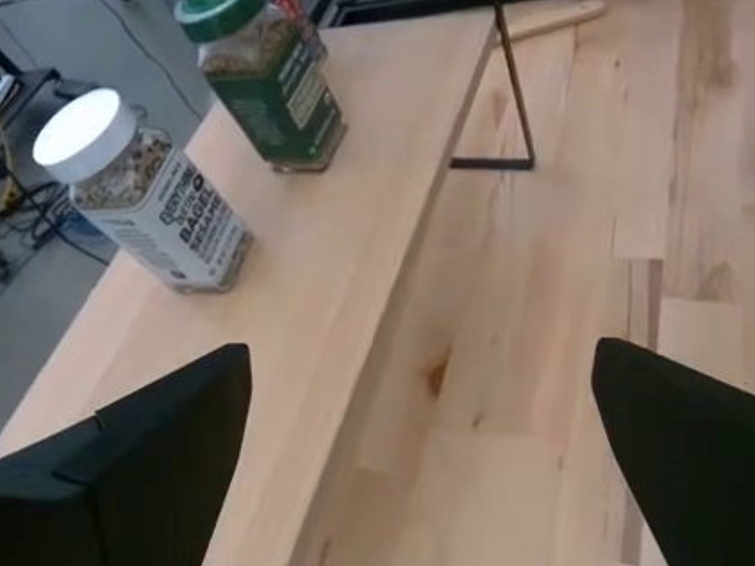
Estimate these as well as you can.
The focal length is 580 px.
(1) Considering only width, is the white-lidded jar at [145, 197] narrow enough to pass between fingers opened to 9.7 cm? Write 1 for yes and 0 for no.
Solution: 1
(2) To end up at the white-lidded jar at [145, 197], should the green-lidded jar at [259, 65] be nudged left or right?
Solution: Left
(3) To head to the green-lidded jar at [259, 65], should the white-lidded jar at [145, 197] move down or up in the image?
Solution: Up
